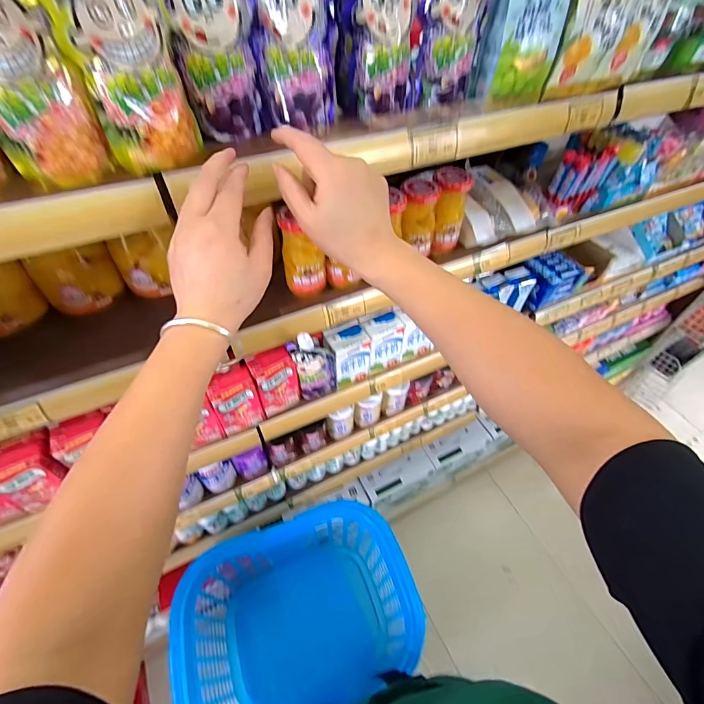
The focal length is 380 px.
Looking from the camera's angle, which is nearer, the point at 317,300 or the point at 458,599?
the point at 317,300

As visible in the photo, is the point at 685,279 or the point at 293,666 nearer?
the point at 293,666

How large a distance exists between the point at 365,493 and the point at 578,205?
3.023 ft

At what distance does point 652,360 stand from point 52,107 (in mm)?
1829

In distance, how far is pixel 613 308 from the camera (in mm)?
1005

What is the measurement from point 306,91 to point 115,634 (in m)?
0.448

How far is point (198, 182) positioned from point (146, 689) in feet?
4.658

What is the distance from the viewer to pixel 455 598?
1.626 metres

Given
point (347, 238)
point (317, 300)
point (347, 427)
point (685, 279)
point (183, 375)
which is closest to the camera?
point (183, 375)

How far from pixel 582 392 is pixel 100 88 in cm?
43.7

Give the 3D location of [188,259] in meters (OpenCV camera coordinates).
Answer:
(-0.129, -0.073, 0.298)

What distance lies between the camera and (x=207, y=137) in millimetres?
380

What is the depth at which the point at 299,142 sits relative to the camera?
0.297 m

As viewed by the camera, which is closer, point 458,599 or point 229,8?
point 229,8

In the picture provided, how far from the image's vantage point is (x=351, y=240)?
0.307m

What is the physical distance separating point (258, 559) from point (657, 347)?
1.615 m

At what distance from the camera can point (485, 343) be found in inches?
11.85

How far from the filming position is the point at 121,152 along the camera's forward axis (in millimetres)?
327

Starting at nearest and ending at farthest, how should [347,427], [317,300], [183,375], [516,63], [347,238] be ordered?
1. [183,375]
2. [347,238]
3. [516,63]
4. [317,300]
5. [347,427]

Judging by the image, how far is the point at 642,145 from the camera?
0.648 metres

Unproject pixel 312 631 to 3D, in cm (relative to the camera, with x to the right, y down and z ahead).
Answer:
(-8.9, 63.4, 85.9)

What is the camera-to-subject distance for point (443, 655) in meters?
1.180

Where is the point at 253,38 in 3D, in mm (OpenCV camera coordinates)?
(-91, -289, 344)
